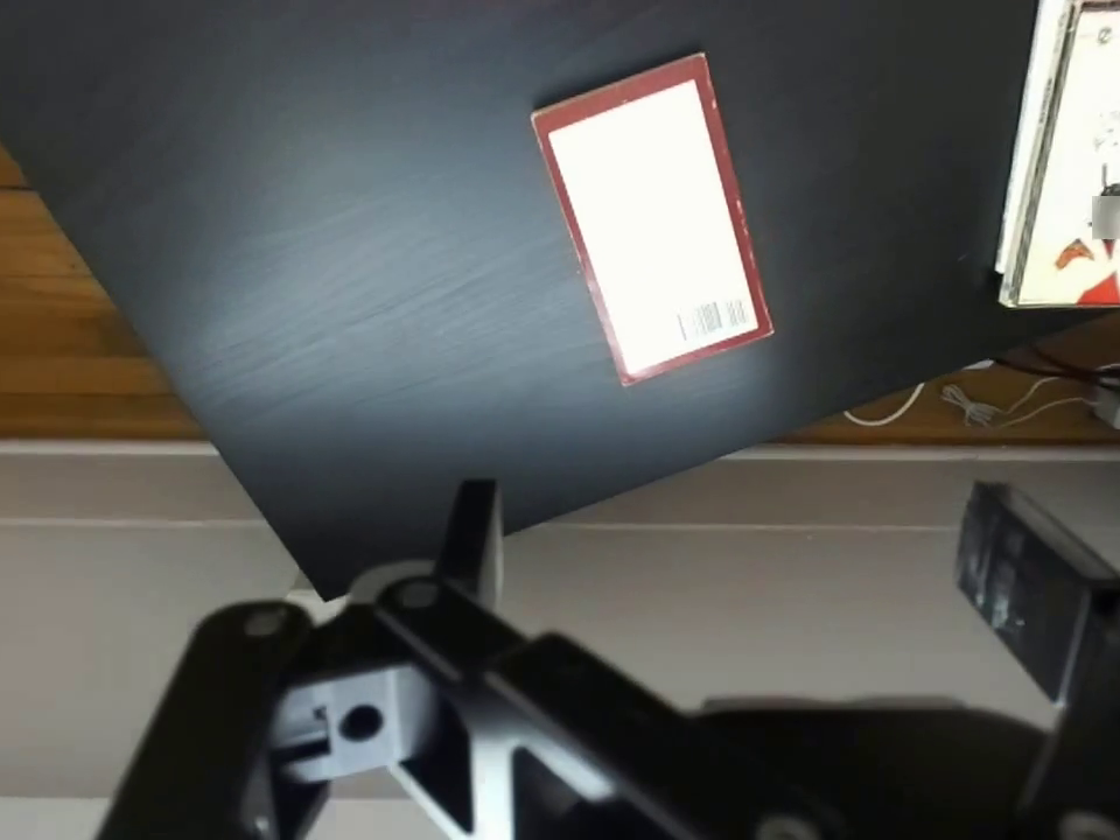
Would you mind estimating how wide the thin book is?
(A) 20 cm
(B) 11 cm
(B)
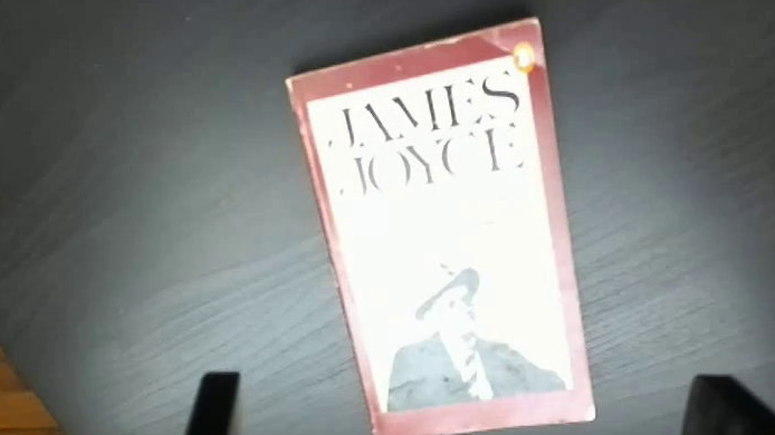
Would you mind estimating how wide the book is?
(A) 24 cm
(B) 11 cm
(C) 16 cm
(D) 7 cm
(B)
